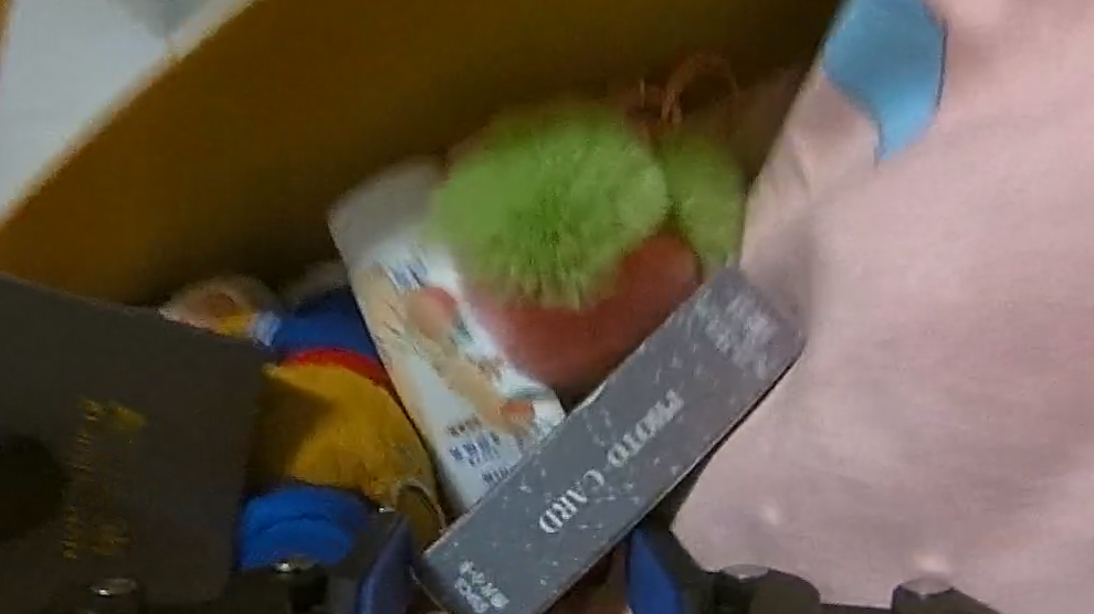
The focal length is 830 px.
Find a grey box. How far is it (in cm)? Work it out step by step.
Position in the image: (723, 349)
Endpoints: (569, 417), (655, 505)
Size in pixels = sqrt((655 - 569)**2 + (505 - 417)**2) = 123 px
True size ~ 2.0 cm
Depth = focal length * true size / size in pixels = 830 * 2.0 / 123 = 13.5 cm
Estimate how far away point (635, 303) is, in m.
0.19
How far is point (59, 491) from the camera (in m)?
0.14
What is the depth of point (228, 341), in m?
0.17
